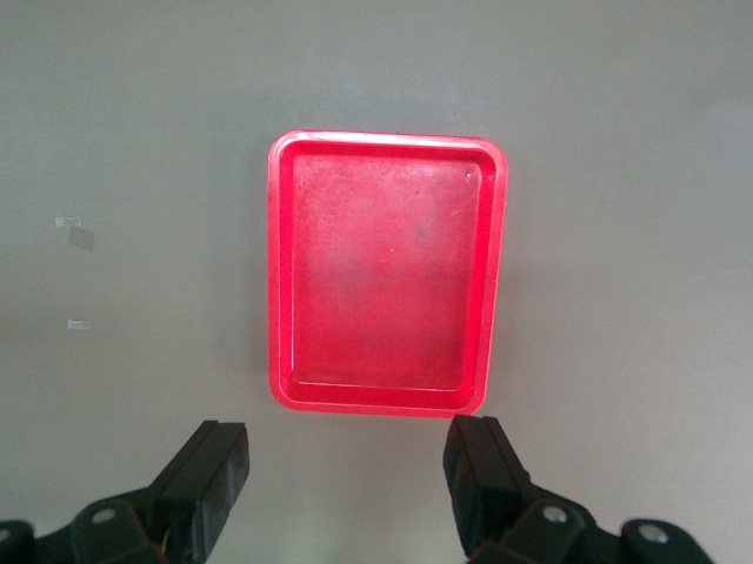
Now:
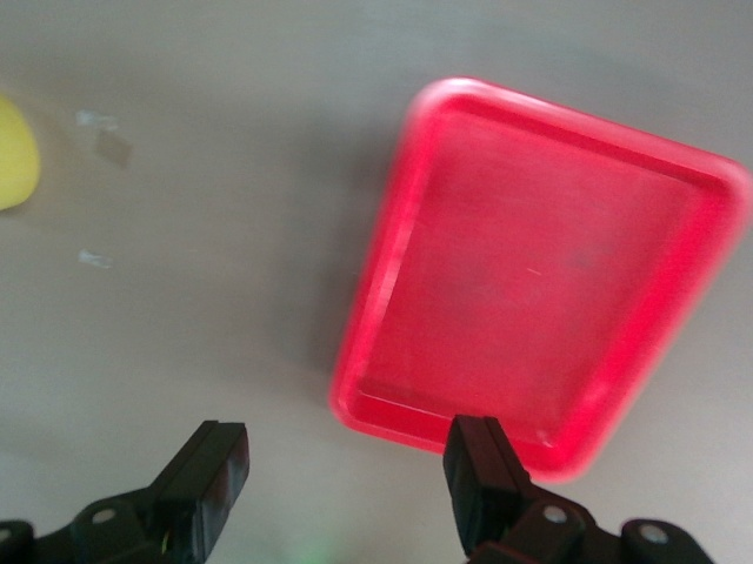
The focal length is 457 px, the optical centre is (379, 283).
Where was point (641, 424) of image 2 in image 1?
[521, 352]
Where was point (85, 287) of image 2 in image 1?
[73, 349]
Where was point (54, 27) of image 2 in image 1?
[32, 169]
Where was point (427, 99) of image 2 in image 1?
[277, 150]
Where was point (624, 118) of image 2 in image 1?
[410, 131]
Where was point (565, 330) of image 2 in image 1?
[431, 289]
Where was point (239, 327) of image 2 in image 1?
[193, 351]
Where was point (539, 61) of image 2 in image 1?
[343, 111]
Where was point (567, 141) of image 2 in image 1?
[379, 155]
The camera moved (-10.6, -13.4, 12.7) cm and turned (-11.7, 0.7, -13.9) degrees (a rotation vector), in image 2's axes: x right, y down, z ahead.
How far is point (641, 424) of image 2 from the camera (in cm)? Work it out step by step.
In image 1: (521, 352)
Lens distortion: small
Without the rotation = (521, 352) rotated by (11.7, -0.7, 13.9) degrees = (503, 290)
Parallax in x = 503 − 641 = -138 px
Pixels from centre = 503 − 379 = 124 px
Depth = (focal length × move right − pixels from centre × move ahead) ÷ parallax = (457 × (-10.6) − 124 × 12.7) ÷ (-138) = (-4844.2 − 1574.8) ÷ (-138) = -6419 ÷ (-138) = 46.5 cm
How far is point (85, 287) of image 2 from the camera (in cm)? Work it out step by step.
In image 1: (73, 349)
Lens distortion: small
Without the rotation = (73, 349) rotated by (11.7, -0.7, 13.9) degrees = (67, 179)
Parallax in y = 179 − 287 = -108 px
Pixels from centre = 179 − 283 = -104 px
Depth = (focal length × move down − pixels from centre × move ahead) ÷ parallax = (457 × (-13.4) − (-104) × 12.7) ÷ (-108) = (-6123.8 − (-1320.8)) ÷ (-108) = -4803 ÷ (-108) = 44.5 cm
